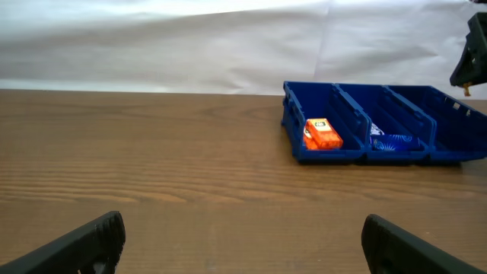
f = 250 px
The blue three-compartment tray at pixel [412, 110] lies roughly 16.3 inches from the fingertips.
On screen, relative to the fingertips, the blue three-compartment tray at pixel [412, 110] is higher.
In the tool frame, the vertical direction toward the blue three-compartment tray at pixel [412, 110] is down.
